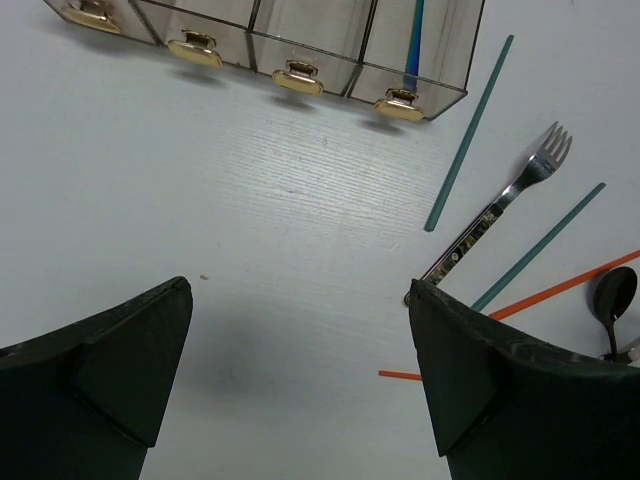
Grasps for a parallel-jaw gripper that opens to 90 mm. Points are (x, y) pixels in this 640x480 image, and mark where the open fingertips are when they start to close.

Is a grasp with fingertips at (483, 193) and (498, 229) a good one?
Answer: Yes

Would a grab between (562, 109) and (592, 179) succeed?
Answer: No

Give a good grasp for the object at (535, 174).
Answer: [[484, 190], [511, 217]]

